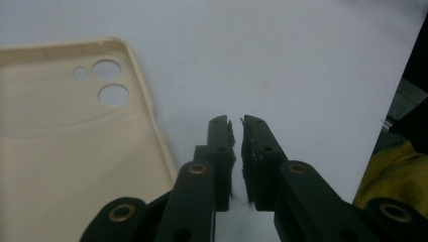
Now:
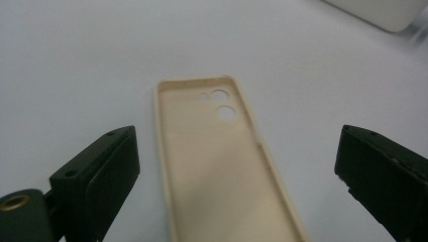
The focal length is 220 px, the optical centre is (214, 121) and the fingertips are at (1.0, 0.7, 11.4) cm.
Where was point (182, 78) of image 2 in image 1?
[42, 43]
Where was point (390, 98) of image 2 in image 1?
[329, 60]
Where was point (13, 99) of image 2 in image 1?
out of view
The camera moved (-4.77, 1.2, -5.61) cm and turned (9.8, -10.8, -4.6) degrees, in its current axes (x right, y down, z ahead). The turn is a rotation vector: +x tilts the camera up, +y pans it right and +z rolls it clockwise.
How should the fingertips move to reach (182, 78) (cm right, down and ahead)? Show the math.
Match in image 1: (42, 43)
Lens distortion: small
Without the rotation = (42, 43) rotated by (-9.8, 10.8, 4.6) degrees = (111, 80)
Disparity in x = 111 − 182 = -71 px
Pixels from centre = 111 − 214 = -103 px
Depth = (focal length × move right − pixels from centre × move ahead) ÷ disparity = (220 × (-4.77) − (-103) × (-5.61)) ÷ (-71) = (-1049.4 − 577.83) ÷ (-71) = -1627.23 ÷ (-71) = 22.9 cm
Right of the camera = (x − centre x) × depth ÷ focal length = (182 − 214) × 22.9 ÷ 220 = -3.3 cm
Down from the camera = (y − centre y) × depth ÷ focal length = (78 − 121) × 22.9 ÷ 220 = -4.5 cm
From the fingertips = (right, down, depth) − fingertips = (-3.3, -4.5, 22.9) − (1.0, 0.7, 11.4) = (-4.3, -5.2, 11.5) cm
Would closing now pinch that exact spot? no
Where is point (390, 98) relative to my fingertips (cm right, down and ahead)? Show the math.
Match in image 1: (329, 60)
Lens distortion: small
Without the rotation = (329, 60) rotated by (-9.8, 10.8, 4.6) degrees = (387, 106)
Disparity in y = 106 − 98 = 8 px, too small to triangulate
Depth by eye ≈ 25.4 cm
Right of the camera ≈ 20.5 cm
Down from the camera ≈ -2.7 cm
From the fingertips = (right, down, depth) − fingertips = (20.5, -2.7, 25.4) − (1.0, 0.7, 11.4) = (19.5, -3.4, 14.0) cm
Would closing now pinch that exact spot? no
